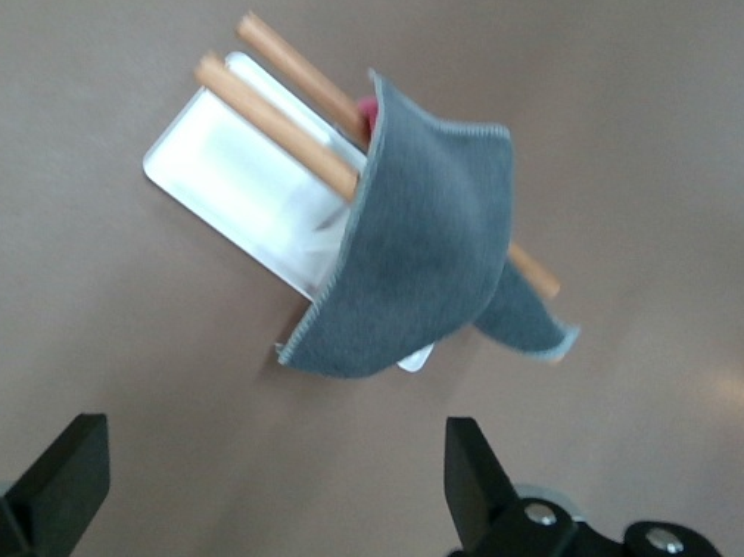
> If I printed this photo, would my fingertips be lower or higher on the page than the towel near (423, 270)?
lower
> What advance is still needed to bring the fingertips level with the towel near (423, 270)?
around 8.3 centimeters
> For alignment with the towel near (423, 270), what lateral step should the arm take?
5.6 centimeters to the right
